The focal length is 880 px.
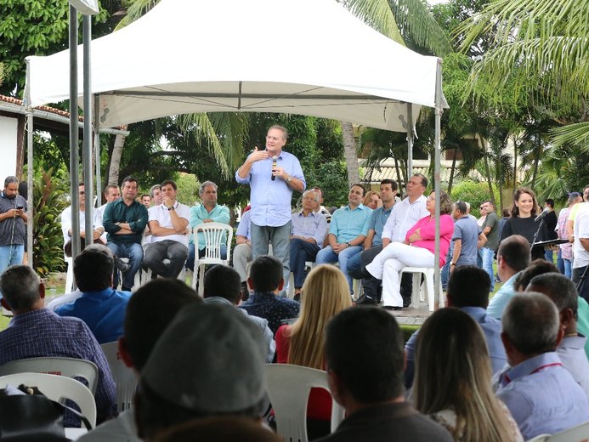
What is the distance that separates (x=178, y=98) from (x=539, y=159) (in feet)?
77.2

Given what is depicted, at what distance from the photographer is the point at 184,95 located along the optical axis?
9.93 m

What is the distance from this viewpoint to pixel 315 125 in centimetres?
2907

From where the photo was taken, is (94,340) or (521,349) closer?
(521,349)

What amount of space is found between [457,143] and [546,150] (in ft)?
11.1

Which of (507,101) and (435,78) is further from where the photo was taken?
(507,101)

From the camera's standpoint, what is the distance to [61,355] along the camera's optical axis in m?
3.97

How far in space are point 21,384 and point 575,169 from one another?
23043 mm

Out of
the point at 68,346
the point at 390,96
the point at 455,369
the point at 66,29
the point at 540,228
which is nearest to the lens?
the point at 455,369

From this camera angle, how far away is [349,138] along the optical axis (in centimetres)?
2109

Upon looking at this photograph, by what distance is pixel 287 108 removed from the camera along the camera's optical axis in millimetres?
10336

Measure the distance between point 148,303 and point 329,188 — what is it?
26742mm

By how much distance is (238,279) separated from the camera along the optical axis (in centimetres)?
498

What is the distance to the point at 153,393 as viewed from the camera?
1166 millimetres

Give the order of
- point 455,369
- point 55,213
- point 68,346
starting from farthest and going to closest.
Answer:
point 55,213, point 68,346, point 455,369

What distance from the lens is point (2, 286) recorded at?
4162mm

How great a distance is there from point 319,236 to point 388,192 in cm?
106

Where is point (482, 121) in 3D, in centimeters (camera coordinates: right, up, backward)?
(637, 338, -2995)

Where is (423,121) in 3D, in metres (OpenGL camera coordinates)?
(4.03, 3.09, -27.58)

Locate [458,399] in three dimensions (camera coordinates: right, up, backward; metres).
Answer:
(0.48, -0.53, -2.61)

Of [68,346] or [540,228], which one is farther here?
[540,228]

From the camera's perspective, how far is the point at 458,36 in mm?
29243

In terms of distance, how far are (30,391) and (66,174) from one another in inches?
1082
